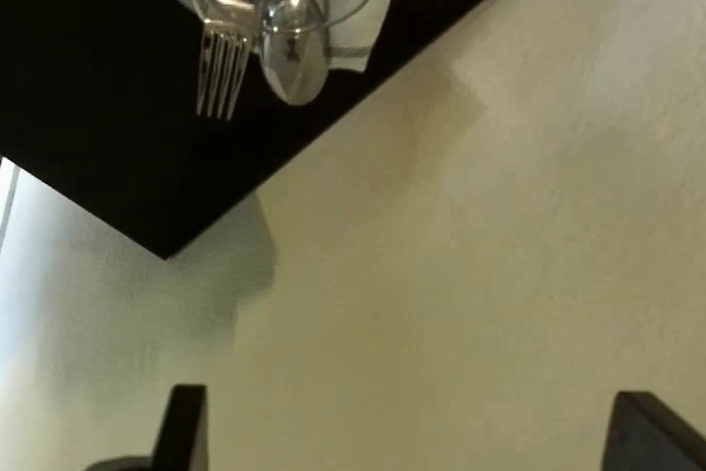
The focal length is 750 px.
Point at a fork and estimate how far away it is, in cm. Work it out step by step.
Position in the image: (230, 24)
Endpoints: (202, 38), (253, 42)
Size in the image = sqrt((253 - 202)^2 + (42 - 38)^2) = 51 px
Physical size ≈ 2.5 cm
Depth = focal length * physical size / size in the image = 750 * 2.5 / 51 = 36.8 cm
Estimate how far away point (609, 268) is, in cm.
33.1
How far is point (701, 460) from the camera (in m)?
0.126
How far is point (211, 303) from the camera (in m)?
0.565
